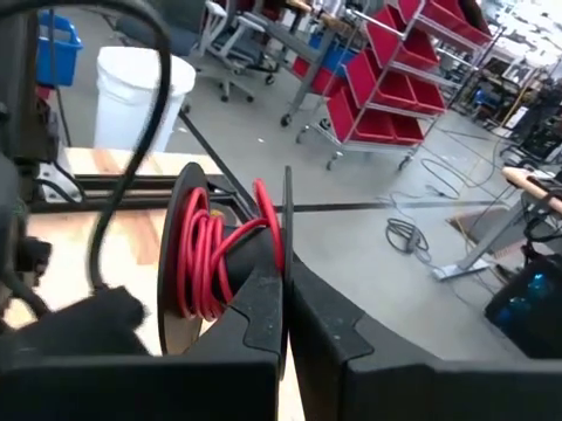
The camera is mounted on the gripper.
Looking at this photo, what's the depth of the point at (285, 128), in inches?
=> Close to 139.7 inches.
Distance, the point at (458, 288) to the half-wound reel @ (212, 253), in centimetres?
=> Just about 270.6 centimetres.
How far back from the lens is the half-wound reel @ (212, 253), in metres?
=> Around 0.121 metres.
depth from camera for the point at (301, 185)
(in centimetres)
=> Its depth is about 274.2 centimetres.
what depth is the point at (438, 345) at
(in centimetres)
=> About 197.7 centimetres from the camera.
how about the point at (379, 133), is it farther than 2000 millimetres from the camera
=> yes
